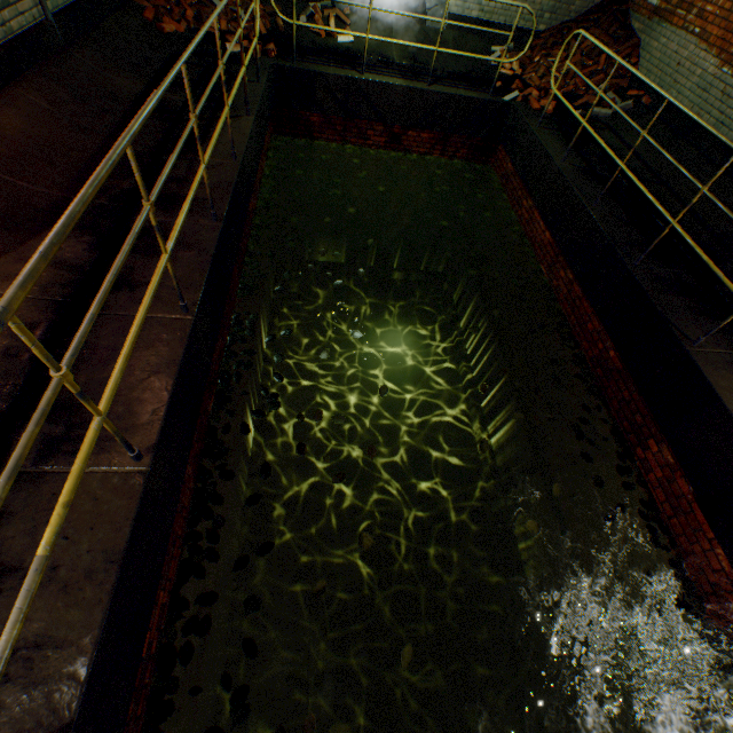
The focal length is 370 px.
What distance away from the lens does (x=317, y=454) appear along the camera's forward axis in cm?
754

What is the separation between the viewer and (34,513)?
2.02 m

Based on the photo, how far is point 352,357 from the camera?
9.33 meters

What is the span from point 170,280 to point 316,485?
510 centimetres

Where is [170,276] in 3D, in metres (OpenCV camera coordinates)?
(-1.71, -0.78, 3.18)

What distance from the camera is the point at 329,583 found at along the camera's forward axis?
6328 millimetres

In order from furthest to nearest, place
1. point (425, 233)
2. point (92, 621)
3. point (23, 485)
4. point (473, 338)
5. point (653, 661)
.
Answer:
point (425, 233) → point (473, 338) → point (653, 661) → point (23, 485) → point (92, 621)

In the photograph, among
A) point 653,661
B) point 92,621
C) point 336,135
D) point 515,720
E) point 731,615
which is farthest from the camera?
point 336,135

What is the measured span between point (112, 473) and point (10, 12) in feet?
16.8

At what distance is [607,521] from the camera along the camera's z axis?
3.76 meters

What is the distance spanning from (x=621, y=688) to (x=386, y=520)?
12.9 feet

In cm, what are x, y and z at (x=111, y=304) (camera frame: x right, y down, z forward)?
(-203, -50, 292)

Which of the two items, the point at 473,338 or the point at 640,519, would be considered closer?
the point at 640,519

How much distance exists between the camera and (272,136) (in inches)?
291

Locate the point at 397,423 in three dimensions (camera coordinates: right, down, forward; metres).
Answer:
(0.72, 1.30, 8.39)

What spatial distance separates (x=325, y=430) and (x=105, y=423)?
6.19 metres

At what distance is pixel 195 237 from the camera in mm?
3520

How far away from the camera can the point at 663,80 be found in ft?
21.6

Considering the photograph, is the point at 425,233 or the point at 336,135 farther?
the point at 425,233

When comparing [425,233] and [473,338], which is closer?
[473,338]

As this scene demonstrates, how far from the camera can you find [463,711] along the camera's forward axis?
555 cm

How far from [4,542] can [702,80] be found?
998 cm

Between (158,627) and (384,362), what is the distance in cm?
727
